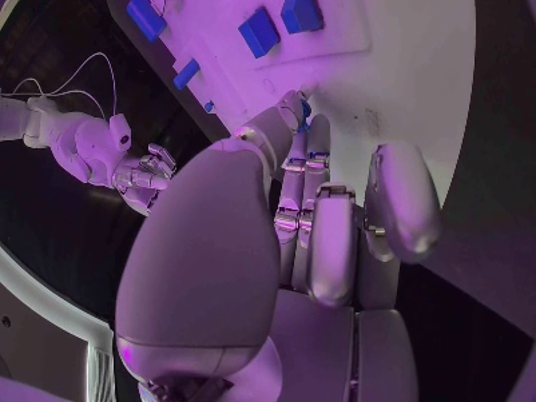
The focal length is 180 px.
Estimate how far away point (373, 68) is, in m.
0.084
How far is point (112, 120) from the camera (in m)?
0.272
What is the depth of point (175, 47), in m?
0.245
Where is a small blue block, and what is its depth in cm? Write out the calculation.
Pixel: (259, 31)
Endpoints: (250, 17), (269, 49)
Apparent span = sqrt((269 - 250)^2 + (49 - 17)^2) = 37 px
Real span ≈ 2.1 cm
Depth = focal length * real span / apparent span = 180 * 2.1 / 37 = 10.2 cm
